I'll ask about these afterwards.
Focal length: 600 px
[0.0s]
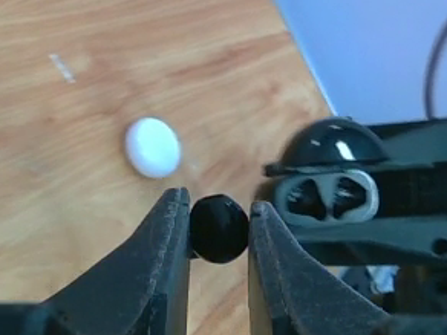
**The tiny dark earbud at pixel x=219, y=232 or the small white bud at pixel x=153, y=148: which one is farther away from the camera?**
small white bud

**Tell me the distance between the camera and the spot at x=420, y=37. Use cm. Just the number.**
77.2

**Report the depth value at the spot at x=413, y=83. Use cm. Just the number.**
79.7

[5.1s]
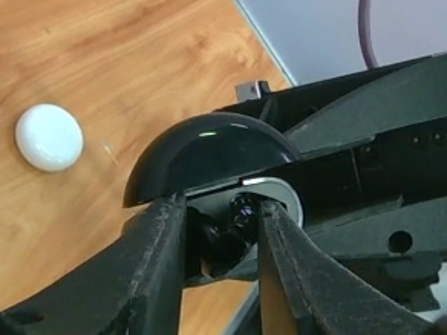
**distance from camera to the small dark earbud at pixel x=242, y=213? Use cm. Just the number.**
15.3

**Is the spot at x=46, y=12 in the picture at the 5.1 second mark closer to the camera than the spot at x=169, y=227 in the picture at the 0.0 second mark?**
No.

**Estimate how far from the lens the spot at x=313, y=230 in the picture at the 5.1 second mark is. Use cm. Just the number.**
19.1

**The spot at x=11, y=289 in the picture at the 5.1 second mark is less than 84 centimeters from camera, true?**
Yes.

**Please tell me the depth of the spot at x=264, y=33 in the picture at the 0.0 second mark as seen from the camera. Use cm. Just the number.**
70.6

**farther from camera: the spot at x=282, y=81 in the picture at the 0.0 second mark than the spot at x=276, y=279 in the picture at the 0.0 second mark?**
Yes.

